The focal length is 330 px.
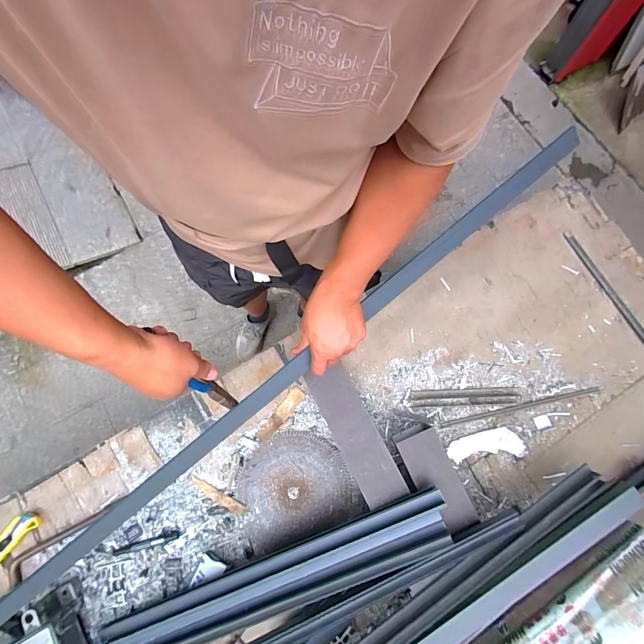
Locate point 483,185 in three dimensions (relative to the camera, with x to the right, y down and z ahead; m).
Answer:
(0.790, -0.669, 1.599)

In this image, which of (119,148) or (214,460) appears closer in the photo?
(119,148)

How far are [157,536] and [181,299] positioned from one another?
1.040 metres

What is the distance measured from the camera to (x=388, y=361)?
2.406 ft

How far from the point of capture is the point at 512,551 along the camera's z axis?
59.1 cm

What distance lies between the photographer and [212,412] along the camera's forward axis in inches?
27.61

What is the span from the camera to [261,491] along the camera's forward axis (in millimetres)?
683

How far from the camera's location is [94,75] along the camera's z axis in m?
0.209

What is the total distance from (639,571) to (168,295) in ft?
5.434

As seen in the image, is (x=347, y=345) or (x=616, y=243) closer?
(x=347, y=345)

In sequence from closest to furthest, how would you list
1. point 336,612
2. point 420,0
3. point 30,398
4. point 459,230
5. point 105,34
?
point 420,0 < point 105,34 < point 459,230 < point 336,612 < point 30,398

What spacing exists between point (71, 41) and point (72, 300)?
0.666ft

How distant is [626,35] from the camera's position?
62.10 inches

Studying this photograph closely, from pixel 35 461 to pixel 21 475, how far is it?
0.077 m

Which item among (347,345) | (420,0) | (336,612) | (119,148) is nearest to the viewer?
(420,0)

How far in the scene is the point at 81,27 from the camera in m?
0.183

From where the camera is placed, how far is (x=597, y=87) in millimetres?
1611

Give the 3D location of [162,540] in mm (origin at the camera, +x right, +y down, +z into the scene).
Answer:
(-321, 438, 655)

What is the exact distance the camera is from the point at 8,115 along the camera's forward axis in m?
1.649

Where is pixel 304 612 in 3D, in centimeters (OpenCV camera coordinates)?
(-3.5, 57.1, 64.2)

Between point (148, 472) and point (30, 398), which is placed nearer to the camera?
point (148, 472)

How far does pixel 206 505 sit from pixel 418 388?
1.691ft

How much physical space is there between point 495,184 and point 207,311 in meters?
1.514
